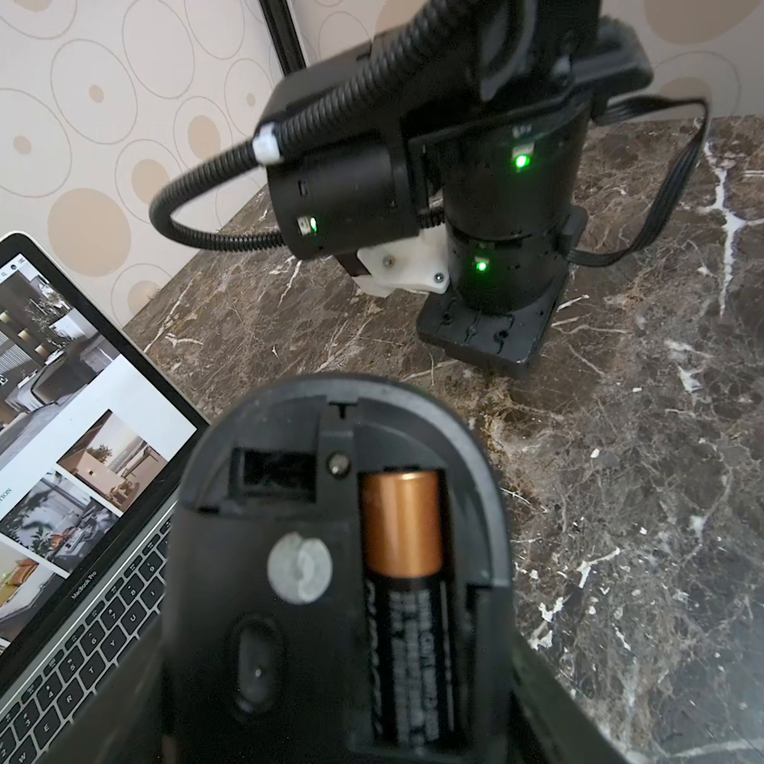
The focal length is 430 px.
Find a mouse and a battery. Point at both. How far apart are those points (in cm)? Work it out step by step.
Mouse: at (338, 561), depth ~ 6.7 cm
Battery: at (403, 528), depth ~ 6.8 cm
Gap in the image plane ~ 1.1 cm
Depth gap = 6.8 - 6.7 = 0.1 cm
Distance = sqrt(gap in the image plane**2 + depth gap**2) = sqrt(1.1**2 + 0.1**2) = 1.1 cm
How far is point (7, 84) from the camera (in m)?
0.471
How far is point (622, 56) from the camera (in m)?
0.132
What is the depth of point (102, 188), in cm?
56.4
